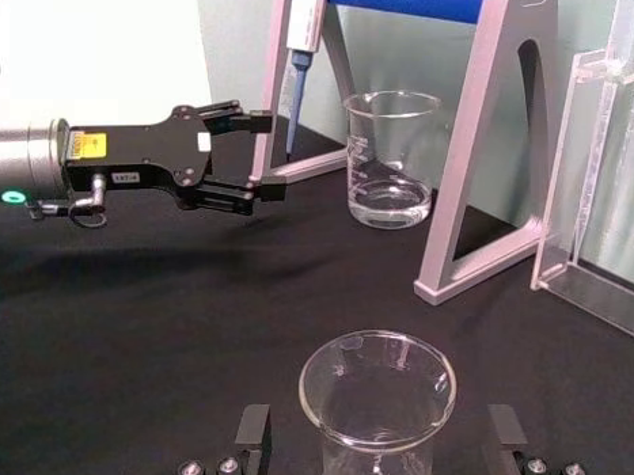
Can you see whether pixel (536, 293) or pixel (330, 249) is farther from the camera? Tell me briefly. Pixel (330, 249) is further.
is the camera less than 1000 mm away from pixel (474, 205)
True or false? True.
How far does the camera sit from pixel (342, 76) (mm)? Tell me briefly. Depth: 627 mm.
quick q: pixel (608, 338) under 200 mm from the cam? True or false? False.
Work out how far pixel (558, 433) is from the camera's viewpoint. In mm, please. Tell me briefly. The camera is 302 mm from pixel (558, 433).
